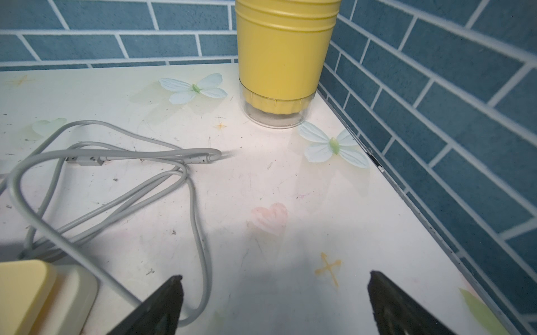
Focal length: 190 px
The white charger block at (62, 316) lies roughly 12.2 cm from the fingertips.
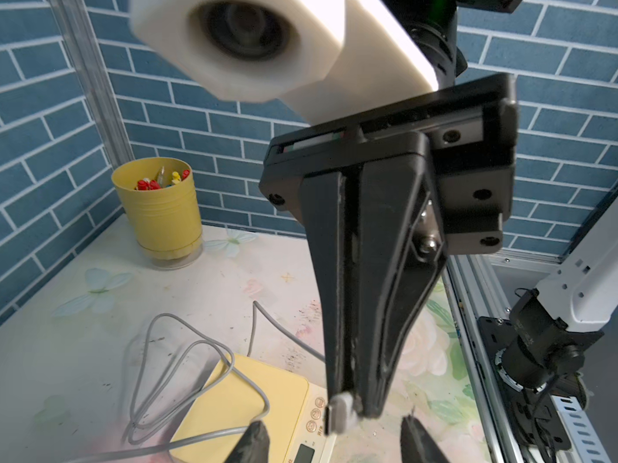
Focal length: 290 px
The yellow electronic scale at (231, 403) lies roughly 30.6 cm from the fingertips.
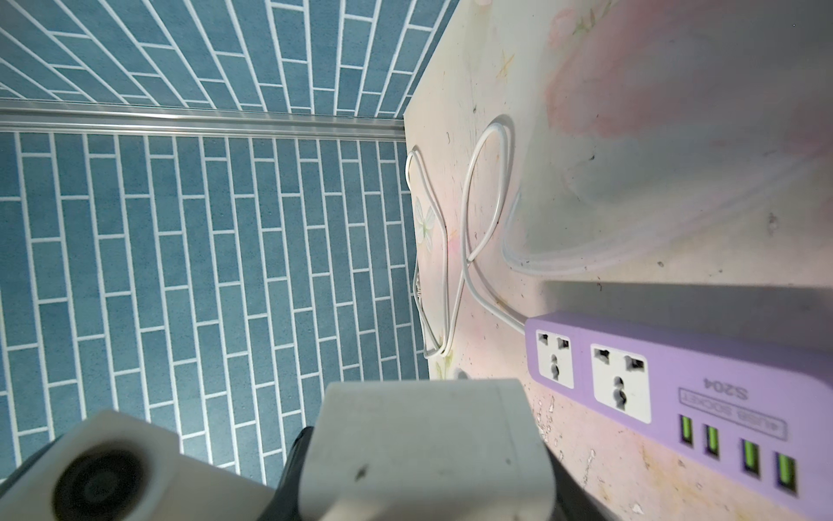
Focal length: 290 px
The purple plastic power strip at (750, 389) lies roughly 13.0 cm from the fingertips.
